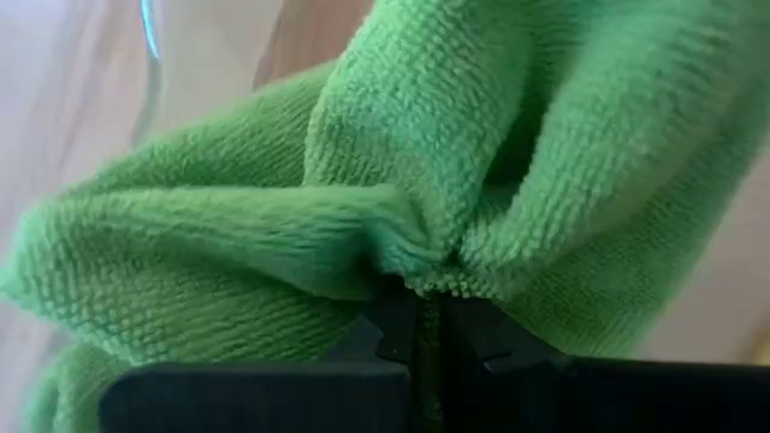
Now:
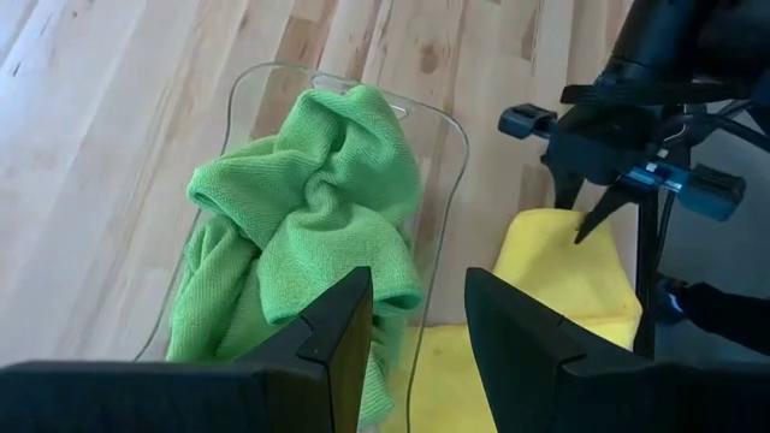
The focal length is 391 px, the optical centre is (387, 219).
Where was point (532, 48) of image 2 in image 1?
out of view
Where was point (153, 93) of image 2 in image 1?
out of view
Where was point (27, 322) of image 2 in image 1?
out of view
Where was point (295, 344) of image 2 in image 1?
on the gripper
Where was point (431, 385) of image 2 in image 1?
out of view
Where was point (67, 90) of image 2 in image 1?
out of view
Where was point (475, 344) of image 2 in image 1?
on the gripper
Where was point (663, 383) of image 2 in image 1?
on the gripper
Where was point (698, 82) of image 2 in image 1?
moved
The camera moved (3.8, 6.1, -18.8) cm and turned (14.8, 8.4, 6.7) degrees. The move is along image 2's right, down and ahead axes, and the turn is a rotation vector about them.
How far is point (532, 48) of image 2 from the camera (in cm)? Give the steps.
Match in image 1: out of view, so can't triangulate
Estimated depth: about 44.0 cm
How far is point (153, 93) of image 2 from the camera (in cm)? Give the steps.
Match in image 1: out of view, so can't triangulate
Estimated depth: about 36.1 cm
